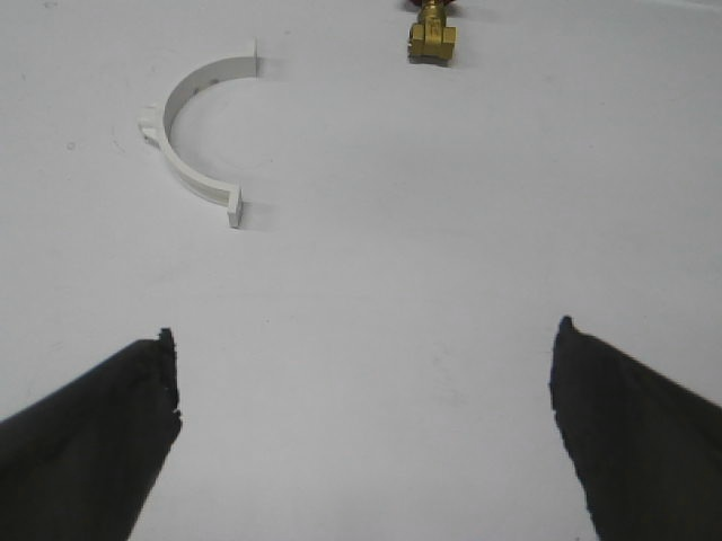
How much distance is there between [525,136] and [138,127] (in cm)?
28.1

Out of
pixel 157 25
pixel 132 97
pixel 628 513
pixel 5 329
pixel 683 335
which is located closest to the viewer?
pixel 628 513

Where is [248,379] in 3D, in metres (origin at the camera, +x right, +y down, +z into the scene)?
(-0.065, 0.077, 0.318)

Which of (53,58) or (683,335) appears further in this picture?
(53,58)

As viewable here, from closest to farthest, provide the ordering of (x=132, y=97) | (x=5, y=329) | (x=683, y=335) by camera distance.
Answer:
1. (x=5, y=329)
2. (x=683, y=335)
3. (x=132, y=97)

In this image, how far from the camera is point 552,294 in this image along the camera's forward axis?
1.184 feet

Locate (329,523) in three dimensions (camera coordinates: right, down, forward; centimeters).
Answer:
(-1.7, 14.4, 28.9)

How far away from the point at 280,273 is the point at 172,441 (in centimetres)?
24.9

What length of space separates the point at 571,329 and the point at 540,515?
0.243 meters

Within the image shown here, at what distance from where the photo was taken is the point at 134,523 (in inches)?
3.53

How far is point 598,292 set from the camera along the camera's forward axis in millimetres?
365

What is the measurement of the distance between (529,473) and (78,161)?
342 mm

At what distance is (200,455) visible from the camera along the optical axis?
297mm

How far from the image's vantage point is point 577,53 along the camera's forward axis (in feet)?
1.525

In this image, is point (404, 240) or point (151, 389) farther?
point (404, 240)

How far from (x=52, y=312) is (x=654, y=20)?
528 mm

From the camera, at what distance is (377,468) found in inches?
11.93

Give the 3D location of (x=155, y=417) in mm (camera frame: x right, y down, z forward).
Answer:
(-35, 29, 95)

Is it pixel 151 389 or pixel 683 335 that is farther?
pixel 683 335

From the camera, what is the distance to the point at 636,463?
0.263ft

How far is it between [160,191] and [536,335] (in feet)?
0.854

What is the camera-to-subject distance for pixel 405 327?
0.341 metres

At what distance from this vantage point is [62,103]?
0.392m
